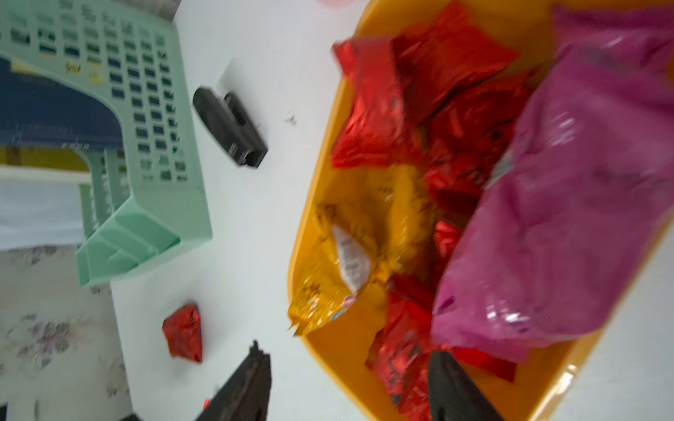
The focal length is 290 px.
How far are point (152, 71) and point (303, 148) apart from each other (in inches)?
11.29

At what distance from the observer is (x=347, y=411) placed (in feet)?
0.912

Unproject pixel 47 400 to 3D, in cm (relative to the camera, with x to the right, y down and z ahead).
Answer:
(-59.2, 36.2, 62.5)

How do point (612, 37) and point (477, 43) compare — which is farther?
point (477, 43)

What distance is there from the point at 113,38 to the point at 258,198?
0.297 meters

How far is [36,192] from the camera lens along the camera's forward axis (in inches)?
19.01

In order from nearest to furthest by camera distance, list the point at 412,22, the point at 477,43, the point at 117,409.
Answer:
the point at 477,43
the point at 412,22
the point at 117,409

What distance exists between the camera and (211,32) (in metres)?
0.389

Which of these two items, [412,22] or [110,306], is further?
[110,306]

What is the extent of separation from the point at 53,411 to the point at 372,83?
88.4 cm

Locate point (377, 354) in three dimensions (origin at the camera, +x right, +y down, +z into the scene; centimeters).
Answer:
(2.3, 7.5, 16.6)

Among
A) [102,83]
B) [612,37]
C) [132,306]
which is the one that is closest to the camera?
[612,37]

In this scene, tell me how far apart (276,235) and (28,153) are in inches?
14.33

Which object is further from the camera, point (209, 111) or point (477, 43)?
point (209, 111)

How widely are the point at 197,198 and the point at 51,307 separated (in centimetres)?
57.3

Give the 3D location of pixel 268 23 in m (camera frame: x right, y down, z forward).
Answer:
(-0.075, -0.192, 0.317)

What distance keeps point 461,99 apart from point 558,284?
0.322 ft

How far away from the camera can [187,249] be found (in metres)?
0.425

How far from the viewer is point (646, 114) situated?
0.085 m

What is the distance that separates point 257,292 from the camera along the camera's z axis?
349mm

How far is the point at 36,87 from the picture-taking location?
0.341 metres

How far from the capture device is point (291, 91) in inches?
11.81

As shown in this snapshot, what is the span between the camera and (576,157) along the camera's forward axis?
3.85 inches
